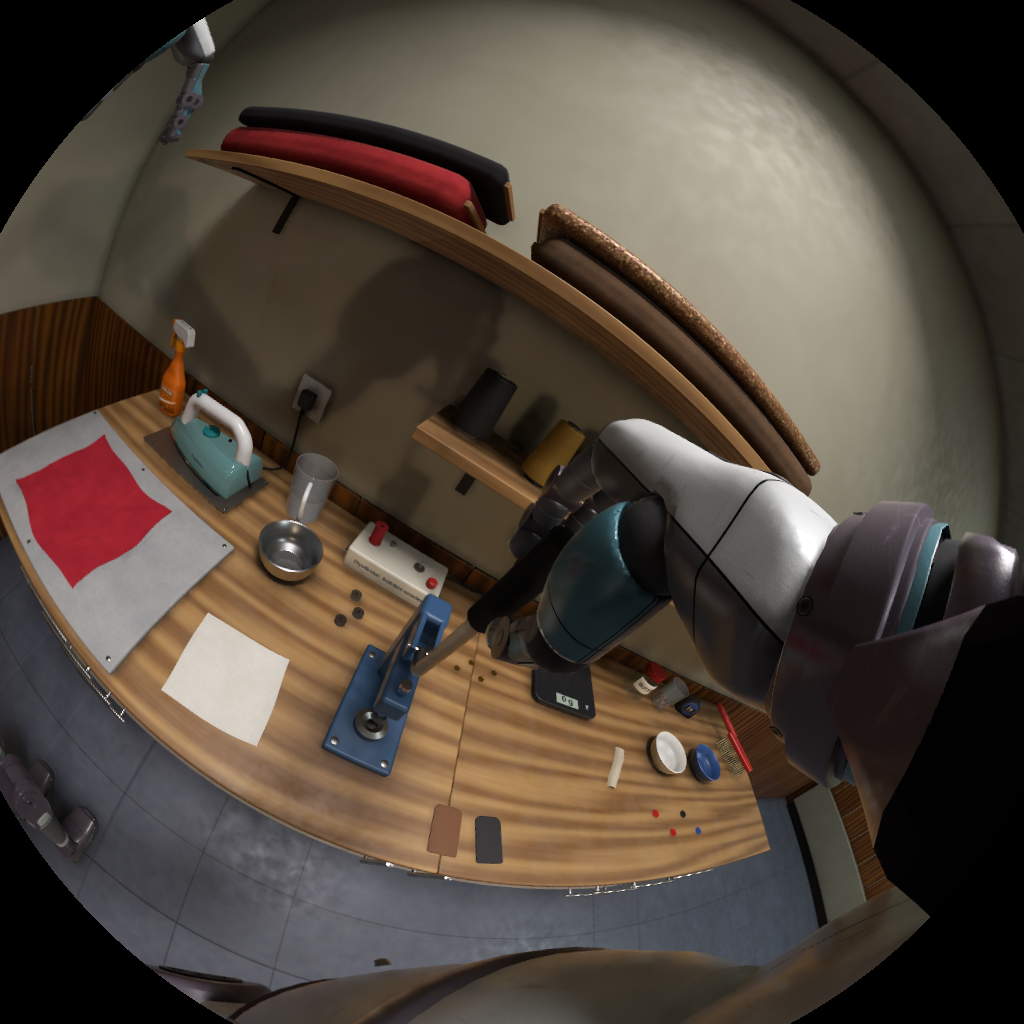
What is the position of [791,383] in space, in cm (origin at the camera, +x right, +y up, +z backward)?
(62.1, 28.6, -57.0)

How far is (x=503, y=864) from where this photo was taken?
1.064ft

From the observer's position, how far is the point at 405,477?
28.56 inches

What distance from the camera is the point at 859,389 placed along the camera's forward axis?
0.54 metres

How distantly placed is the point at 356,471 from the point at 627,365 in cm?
59.0

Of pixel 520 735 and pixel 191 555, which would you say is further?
pixel 520 735

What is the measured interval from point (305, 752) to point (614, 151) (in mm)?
1113

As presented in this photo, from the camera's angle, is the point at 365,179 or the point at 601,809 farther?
the point at 601,809

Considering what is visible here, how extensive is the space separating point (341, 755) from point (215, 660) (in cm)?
21.7

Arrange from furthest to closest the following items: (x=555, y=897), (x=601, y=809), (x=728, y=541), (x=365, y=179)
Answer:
(x=555, y=897) → (x=601, y=809) → (x=365, y=179) → (x=728, y=541)

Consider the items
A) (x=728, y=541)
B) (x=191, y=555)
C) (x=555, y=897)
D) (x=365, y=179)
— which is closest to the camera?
(x=728, y=541)

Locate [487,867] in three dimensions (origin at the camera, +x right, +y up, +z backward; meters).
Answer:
(-0.034, -0.499, -0.311)

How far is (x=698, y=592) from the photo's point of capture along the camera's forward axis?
71mm

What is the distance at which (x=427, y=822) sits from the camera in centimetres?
33.7

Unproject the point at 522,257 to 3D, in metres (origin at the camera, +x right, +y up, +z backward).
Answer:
(0.012, 0.288, -0.325)

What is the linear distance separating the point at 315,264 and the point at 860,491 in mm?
1493

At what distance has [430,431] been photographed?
18.67 inches

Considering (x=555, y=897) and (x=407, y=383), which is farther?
(x=555, y=897)

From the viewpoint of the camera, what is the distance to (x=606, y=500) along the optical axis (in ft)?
0.66

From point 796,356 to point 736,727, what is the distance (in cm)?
148.3

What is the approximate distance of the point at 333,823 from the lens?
26.9 cm

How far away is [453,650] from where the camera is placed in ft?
0.90

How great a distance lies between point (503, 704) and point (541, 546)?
532 millimetres
